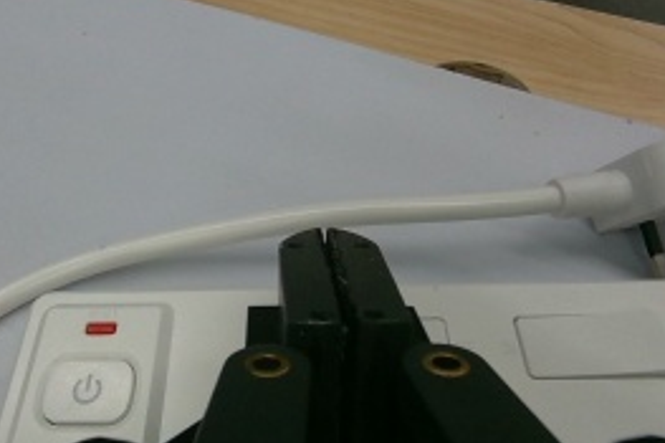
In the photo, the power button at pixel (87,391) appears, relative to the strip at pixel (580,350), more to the left.
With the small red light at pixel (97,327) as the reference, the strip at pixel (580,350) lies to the right in the picture.
